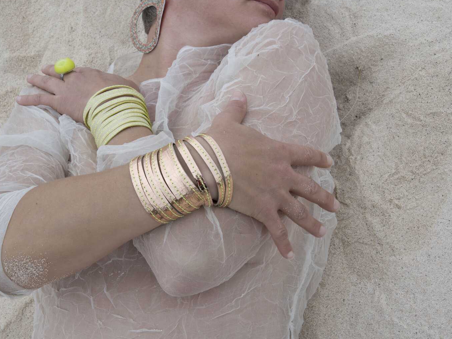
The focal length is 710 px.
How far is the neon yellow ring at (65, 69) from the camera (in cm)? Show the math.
Opposite edges: (56, 73), (71, 59)
Real size ≈ 2.5 cm
Size in pixels = √((71 - 56)² + (73 - 59)²) = 21 px
Depth = focal length × real size / size in pixels = 710 × 2.5 / 21 = 84.5 cm
